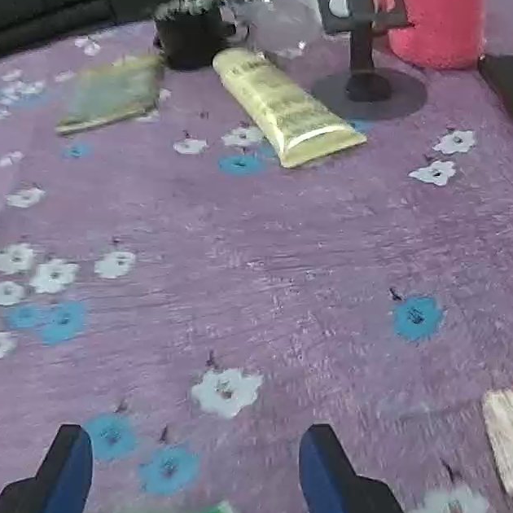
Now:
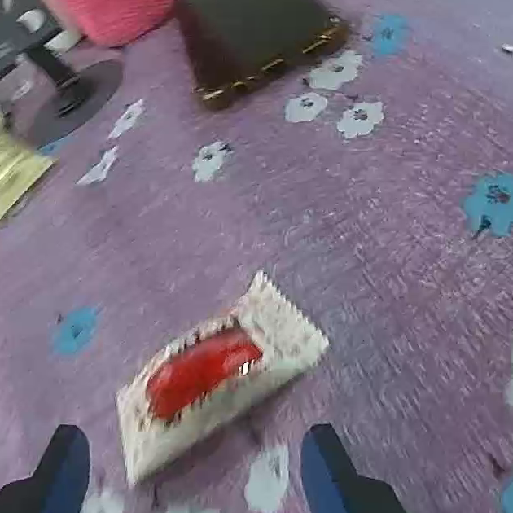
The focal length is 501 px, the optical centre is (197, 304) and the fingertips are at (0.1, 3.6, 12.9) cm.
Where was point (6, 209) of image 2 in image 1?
[305, 159]
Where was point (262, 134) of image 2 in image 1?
out of view
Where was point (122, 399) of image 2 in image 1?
[503, 402]
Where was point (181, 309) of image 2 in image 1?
out of view
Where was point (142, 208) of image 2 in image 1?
[489, 232]
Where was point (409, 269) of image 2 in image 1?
out of view
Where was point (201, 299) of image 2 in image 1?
out of view
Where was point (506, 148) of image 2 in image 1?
out of view
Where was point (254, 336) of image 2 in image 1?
out of view
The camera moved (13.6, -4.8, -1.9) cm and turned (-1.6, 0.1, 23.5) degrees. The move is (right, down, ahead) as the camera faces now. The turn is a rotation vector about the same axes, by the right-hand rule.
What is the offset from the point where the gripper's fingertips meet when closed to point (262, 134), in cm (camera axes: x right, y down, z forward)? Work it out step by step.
Same point in image 1: out of view, so can't triangulate
Depth ≈ 20.2 cm
Right of the camera ≈ 2.8 cm
Down from the camera ≈ -7.2 cm
From the fingertips = (right, down, depth) - fingertips = (2.8, -7.2, 20.2) - (0.1, 3.6, 12.9) = (2.7, -10.8, 7.3) cm
Is that point where the fingertips would close? no
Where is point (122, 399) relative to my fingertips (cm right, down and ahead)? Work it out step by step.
Same point in image 1: (503, 402)
Lens distortion: too large to triangulate
Depth ≈ 16.8 cm
Right of the camera = (x - centre x) × depth / focal length = (122 - 197) × 16.8 / 501 = -2.5 cm
Down from the camera = (y - centre y) × depth / focal length = (399 - 304) × 16.8 / 501 = 3.2 cm
From the fingertips = (right, down, depth) - fingertips = (-2.5, 3.2, 16.8) - (0.1, 3.6, 12.9) = (-2.6, -0.4, 3.9) cm
Is that point where the fingertips would close? no
